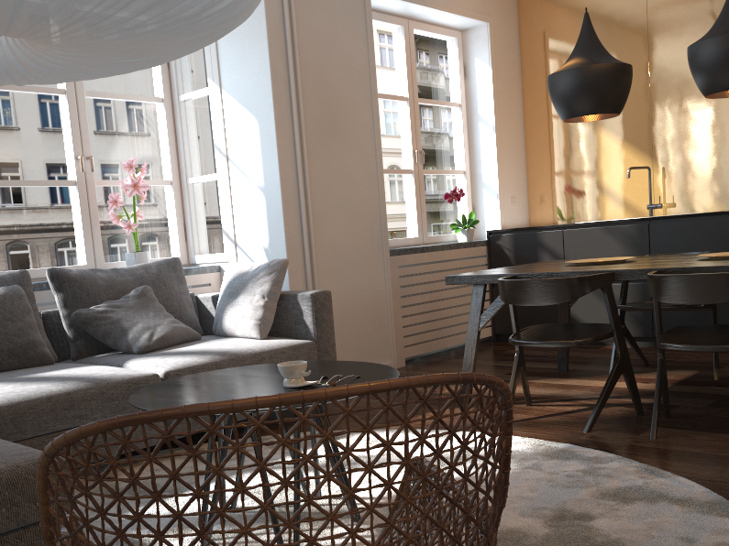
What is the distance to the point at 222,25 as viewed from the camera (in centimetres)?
225

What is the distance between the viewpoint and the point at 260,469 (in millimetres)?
996

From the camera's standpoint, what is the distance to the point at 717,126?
592 cm

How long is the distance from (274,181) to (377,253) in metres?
0.96

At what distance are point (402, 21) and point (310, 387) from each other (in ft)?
14.1

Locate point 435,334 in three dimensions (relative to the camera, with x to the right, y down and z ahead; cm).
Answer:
(51, 45, 587)

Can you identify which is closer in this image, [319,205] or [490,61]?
[319,205]

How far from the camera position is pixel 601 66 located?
3.99m

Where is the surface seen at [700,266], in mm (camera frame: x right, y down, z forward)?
(1368, -25, 3361)

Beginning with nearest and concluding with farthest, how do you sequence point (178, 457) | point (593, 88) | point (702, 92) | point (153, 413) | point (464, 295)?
point (153, 413) → point (178, 457) → point (702, 92) → point (593, 88) → point (464, 295)

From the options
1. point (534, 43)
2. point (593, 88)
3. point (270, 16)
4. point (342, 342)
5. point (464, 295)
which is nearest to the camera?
point (593, 88)

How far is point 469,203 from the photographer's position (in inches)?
263

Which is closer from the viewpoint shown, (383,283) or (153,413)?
(153,413)

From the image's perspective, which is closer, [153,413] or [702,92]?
[153,413]

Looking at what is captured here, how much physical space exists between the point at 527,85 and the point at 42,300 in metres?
4.33

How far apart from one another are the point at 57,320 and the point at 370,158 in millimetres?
2295

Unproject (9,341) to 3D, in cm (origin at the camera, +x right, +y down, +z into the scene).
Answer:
(-159, 31, 359)

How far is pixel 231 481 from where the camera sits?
0.99 m

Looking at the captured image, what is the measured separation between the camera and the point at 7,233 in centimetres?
4967

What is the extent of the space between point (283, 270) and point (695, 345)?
2044 millimetres

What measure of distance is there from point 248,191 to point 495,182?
2.38 meters

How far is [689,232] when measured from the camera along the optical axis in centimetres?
539

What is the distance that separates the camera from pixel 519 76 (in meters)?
6.87
